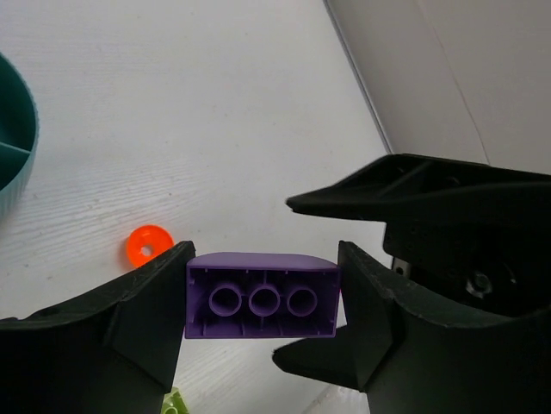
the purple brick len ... 61 mm.
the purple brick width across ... 33 mm.
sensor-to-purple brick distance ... 132 mm.
